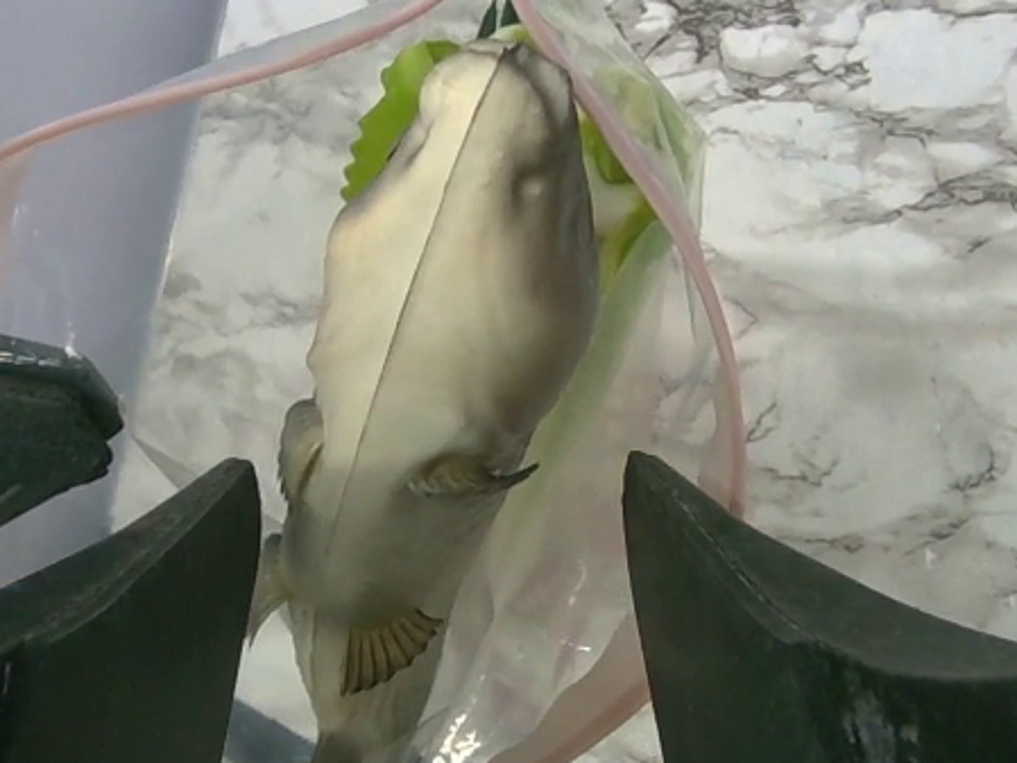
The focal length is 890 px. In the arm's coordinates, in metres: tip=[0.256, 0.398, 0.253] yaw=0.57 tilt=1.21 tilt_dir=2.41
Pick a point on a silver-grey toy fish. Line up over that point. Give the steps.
Silver-grey toy fish: at (449, 290)
Going straight down, the gripper lands at: (438, 480)
Gap right in the image ≈ 0.012 m
Gap up in the image ≈ 0.027 m
Image right, in the arm's axes = (cos(yaw), sin(yaw)) = (cos(0.57), sin(0.57)) = (0.842, 0.540)
Image up, in the arm's axes = (-sin(yaw), cos(yaw)) = (-0.540, 0.842)
Move = gap right · image right + gap up · image up = 0.012 · (0.842, 0.540) + 0.027 · (-0.540, 0.842) = (-0.004, 0.029) m
Goal = tip + move = (0.256, 0.398) + (-0.004, 0.029) = (0.252, 0.427) m
Distance to move = √((-0.004)² + 0.029²) = 0.029 m
Lined up to begin with (within 0.02 m)? 0.029 ≥ 0.02, so no
